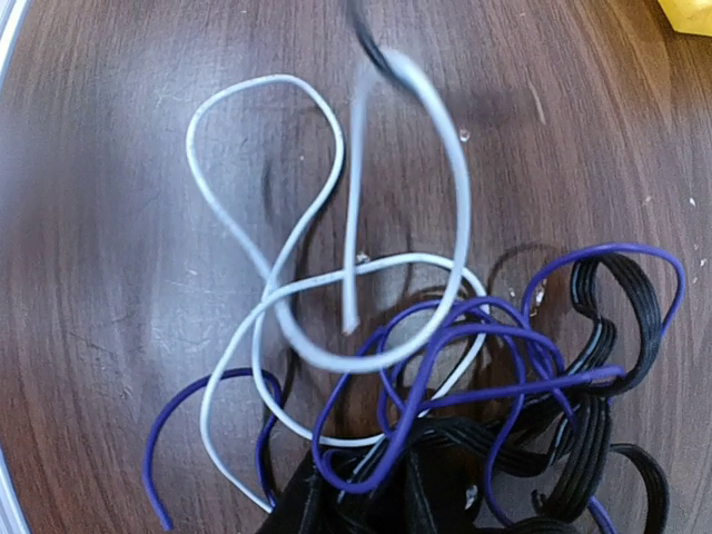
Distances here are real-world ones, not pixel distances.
| direct distance point (475,438)–point (363,378) | 33 mm |
| point (286,450) z distance from camera | 94 mm |
| point (167,392) distance from lens | 94 mm |
| lens-to-point (322,243) distance | 96 mm |
| viewer distance to point (363,378) | 95 mm |
| distance from point (292,317) to point (322,243) | 21 mm |
